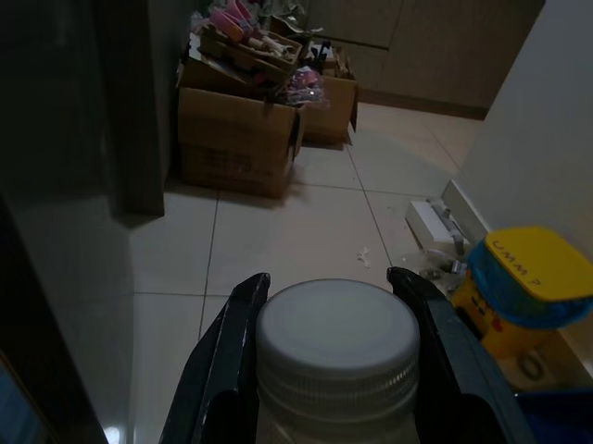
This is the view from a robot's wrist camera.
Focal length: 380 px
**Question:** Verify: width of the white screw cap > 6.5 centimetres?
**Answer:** no

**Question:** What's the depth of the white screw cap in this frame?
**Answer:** The depth is 7.4 centimetres.

